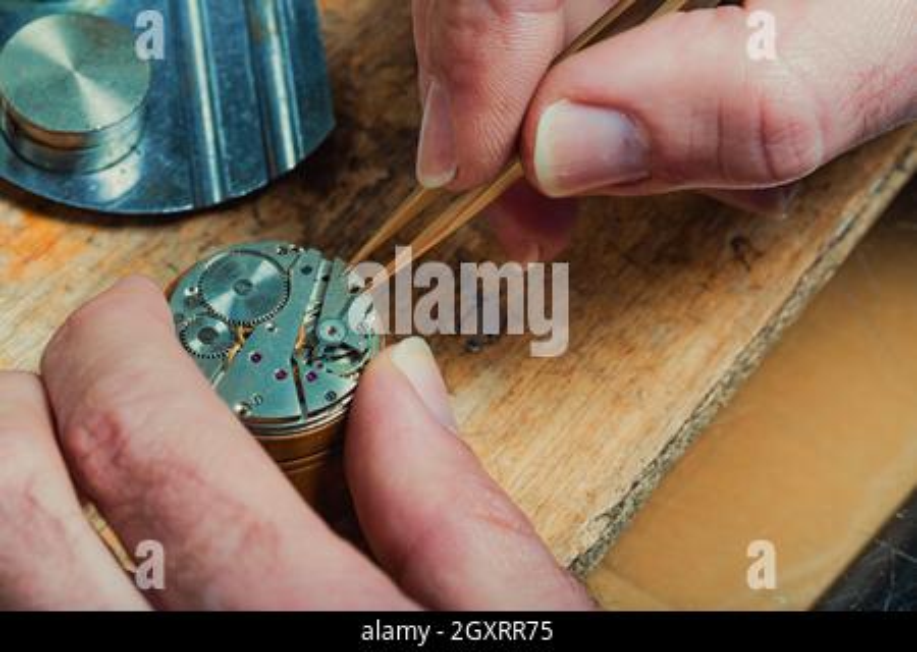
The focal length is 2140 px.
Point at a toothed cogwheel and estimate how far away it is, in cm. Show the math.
Pixel: (245, 288)
Opposite edges: (200, 284), (288, 292)
Span in pixels = √((288 − 200)² + (292 − 284)²) = 88 px
Real span ≈ 1.1 cm
Depth = focal length × real span ÷ span in pixels = 2140 × 1.1 ÷ 88 = 26.8 cm
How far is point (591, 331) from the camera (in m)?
0.295
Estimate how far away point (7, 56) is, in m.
0.295
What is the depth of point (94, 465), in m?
0.240
